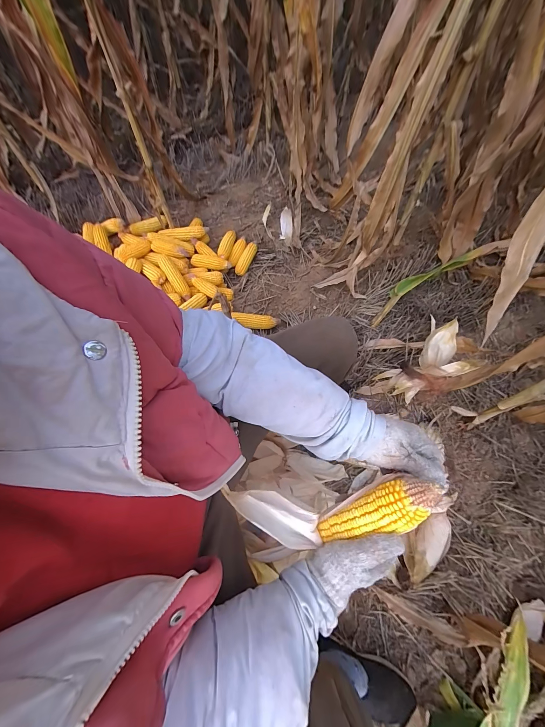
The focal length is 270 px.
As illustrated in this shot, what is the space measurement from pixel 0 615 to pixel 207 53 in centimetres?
247.4

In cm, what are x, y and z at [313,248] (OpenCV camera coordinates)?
(19.3, -54.2, 127.7)

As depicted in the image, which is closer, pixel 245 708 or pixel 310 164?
pixel 245 708

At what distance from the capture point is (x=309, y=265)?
1217 millimetres

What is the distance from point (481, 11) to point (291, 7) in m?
0.617

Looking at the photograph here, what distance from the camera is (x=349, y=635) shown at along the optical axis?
664mm

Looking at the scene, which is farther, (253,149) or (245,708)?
(253,149)

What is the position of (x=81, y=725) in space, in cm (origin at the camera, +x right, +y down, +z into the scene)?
(-9.1, 17.2, 12.9)

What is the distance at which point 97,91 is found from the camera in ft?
3.315

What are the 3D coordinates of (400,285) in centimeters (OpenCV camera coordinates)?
(50.6, -30.9, 107.2)

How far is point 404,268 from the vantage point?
1.113 metres

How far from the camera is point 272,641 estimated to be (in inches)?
11.38

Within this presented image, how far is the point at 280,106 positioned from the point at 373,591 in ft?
6.814

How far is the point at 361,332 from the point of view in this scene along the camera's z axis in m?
1.076

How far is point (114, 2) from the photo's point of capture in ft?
4.529

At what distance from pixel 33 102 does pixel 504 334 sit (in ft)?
10.145

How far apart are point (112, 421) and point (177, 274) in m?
1.044

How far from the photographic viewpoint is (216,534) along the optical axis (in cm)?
40.1

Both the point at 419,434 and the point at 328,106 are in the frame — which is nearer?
the point at 419,434

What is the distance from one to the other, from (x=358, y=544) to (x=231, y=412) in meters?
0.227

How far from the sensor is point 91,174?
4.714 ft

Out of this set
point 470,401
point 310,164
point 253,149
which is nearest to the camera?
point 470,401

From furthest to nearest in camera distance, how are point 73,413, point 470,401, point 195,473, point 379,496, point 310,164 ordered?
point 310,164 → point 470,401 → point 379,496 → point 195,473 → point 73,413
